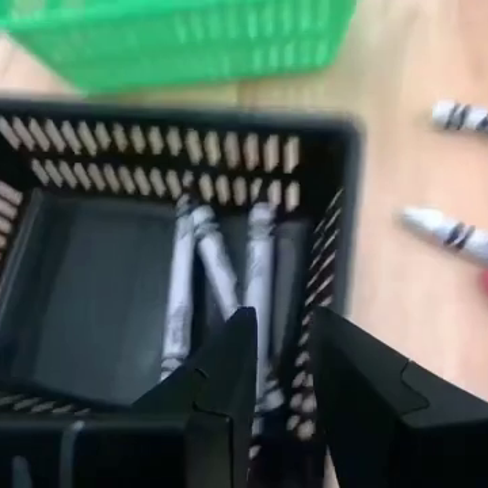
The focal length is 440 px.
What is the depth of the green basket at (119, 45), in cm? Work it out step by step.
Actual size ≈ 12.9 cm
Edge pixels: (25, 46), (339, 46)
Size in the image = 339 − 25 = 314 px
Distance from the camera = focal length × actual size / size in the image = 440 × 12.9 / 314 = 18.1 cm
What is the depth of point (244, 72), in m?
0.20
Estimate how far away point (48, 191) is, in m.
0.20
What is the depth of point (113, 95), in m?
0.21
